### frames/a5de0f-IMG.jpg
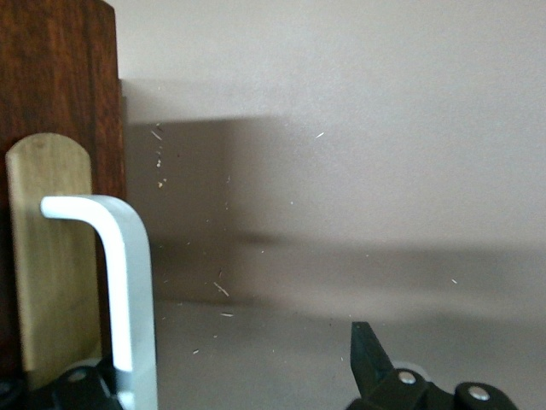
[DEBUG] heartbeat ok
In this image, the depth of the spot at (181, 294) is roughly 303 mm.
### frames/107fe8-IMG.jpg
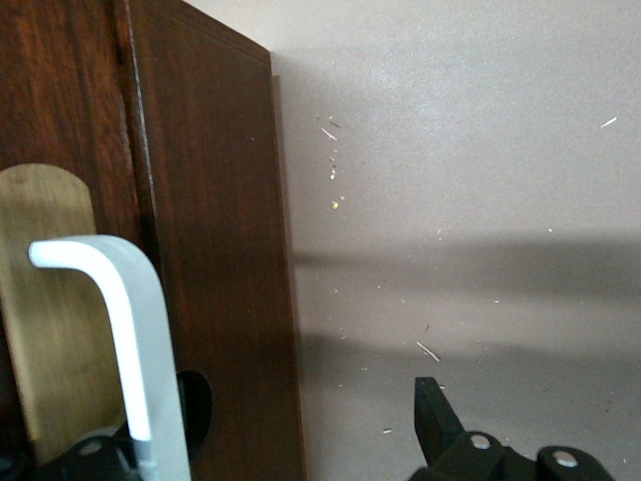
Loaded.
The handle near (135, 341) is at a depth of 103 mm.
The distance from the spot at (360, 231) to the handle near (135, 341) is 163 mm.
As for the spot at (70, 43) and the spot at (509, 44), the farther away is the spot at (509, 44).
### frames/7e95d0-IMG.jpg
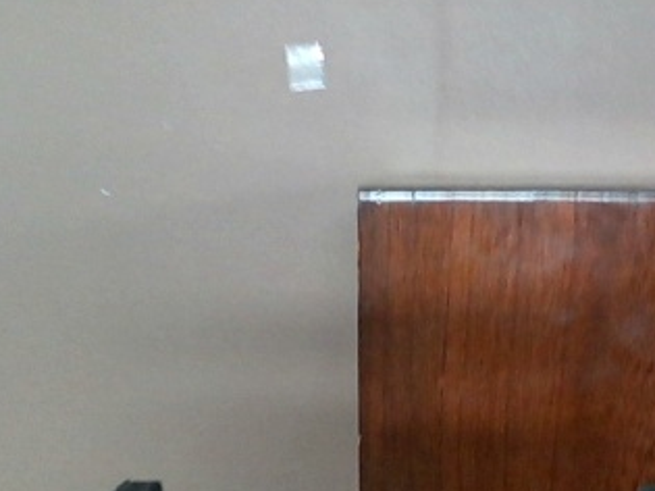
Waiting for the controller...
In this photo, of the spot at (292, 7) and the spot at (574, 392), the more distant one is the spot at (292, 7).
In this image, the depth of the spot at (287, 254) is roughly 584 mm.
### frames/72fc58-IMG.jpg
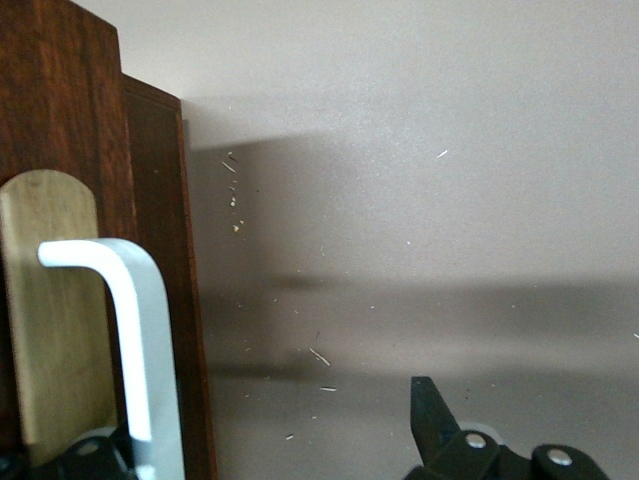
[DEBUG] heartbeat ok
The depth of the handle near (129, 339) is 105 mm.
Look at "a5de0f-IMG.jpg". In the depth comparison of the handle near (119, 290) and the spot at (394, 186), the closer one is the handle near (119, 290).
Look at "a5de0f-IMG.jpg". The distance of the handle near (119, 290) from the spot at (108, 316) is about 51 mm.
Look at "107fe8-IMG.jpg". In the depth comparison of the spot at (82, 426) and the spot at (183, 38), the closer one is the spot at (82, 426).
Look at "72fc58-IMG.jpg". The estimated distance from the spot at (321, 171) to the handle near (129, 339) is 179 mm.
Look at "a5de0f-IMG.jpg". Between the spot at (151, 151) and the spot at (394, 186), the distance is 213 mm.
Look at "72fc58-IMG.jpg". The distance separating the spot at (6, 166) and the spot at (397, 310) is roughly 208 mm.
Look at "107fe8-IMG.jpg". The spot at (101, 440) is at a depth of 111 mm.
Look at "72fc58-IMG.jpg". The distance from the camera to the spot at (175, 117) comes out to 280 mm.
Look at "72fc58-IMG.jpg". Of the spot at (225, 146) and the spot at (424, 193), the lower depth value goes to the spot at (424, 193).
